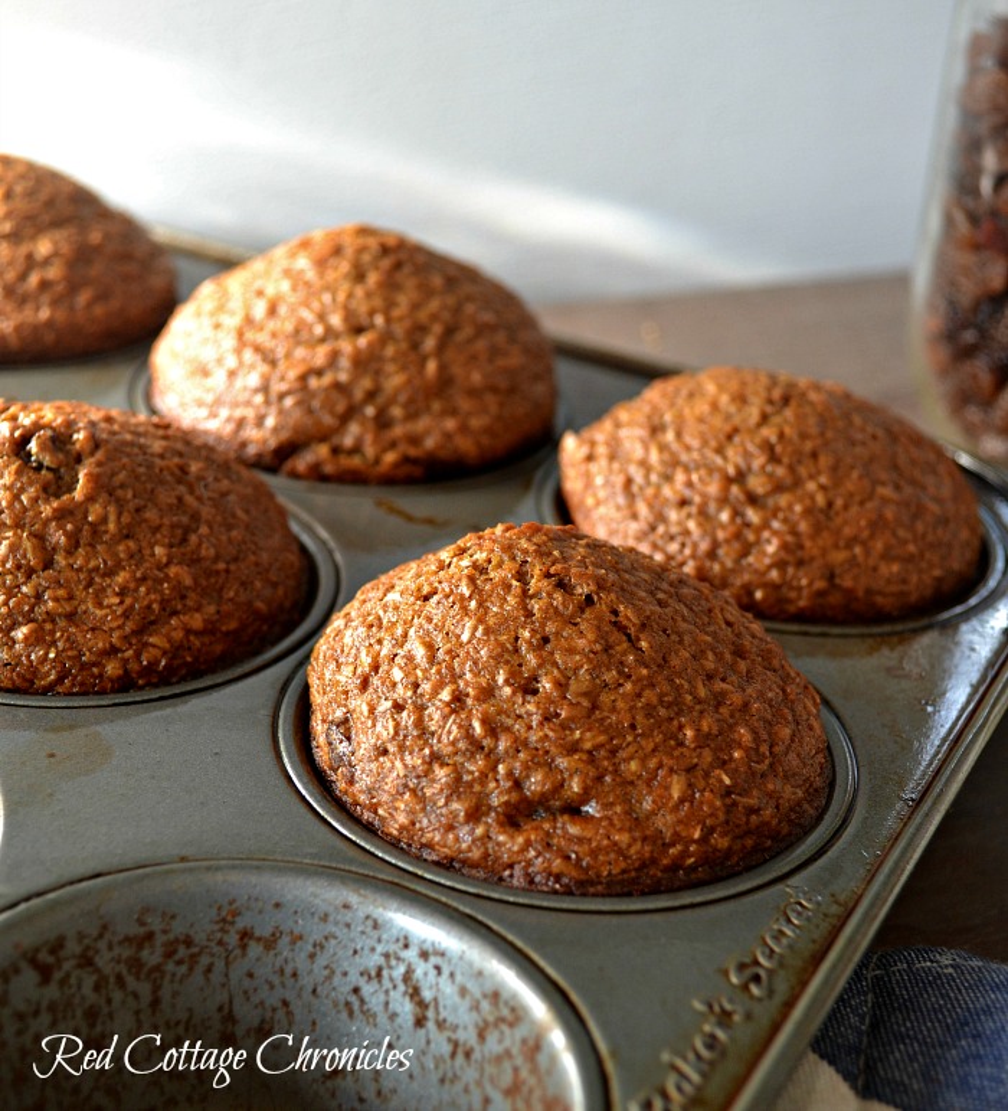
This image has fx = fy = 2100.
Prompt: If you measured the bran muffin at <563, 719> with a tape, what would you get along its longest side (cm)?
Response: roughly 6.5 cm

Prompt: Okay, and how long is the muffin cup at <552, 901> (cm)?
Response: roughly 6.5 cm

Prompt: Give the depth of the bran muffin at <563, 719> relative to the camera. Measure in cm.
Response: roughly 25.6 cm

